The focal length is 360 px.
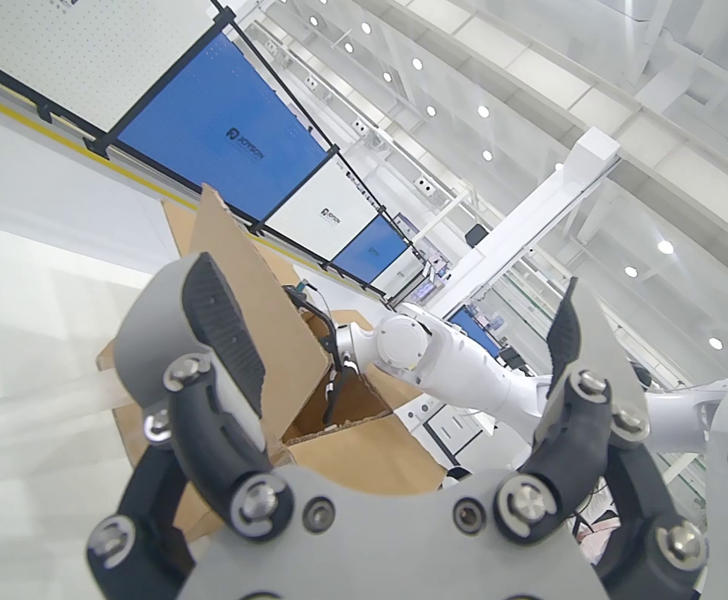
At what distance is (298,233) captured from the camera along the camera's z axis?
403.5 cm

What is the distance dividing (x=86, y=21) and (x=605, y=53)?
4.990 metres

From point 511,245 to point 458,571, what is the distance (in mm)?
4929

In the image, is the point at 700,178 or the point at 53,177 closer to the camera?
the point at 53,177

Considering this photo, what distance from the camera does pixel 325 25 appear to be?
6.694 meters

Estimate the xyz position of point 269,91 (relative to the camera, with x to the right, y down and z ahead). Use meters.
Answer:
(-0.717, -1.557, 2.558)

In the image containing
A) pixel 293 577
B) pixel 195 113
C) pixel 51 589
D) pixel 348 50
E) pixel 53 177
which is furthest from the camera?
pixel 348 50

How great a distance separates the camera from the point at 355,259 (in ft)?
16.692

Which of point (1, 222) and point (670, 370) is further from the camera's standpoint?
point (670, 370)

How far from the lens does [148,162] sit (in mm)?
2497

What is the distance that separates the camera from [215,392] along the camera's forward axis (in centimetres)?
8.4

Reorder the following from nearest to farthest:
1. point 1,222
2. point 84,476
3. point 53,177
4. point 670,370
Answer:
point 84,476, point 1,222, point 53,177, point 670,370

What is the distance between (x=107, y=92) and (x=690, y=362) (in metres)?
8.321

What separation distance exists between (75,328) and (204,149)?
2.628 m

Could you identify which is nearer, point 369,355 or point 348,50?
point 369,355

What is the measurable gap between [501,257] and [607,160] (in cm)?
166.4

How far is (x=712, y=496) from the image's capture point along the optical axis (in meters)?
0.355

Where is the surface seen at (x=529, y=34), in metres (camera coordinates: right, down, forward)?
(2.225, -3.595, 4.251)

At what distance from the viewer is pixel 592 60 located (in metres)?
3.864

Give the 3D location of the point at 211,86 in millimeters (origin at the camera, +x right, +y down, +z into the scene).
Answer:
(-1036, -1433, 2316)

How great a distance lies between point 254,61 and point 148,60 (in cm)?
71.5

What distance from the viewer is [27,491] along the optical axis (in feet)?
1.010

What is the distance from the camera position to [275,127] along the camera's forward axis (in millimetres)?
2836
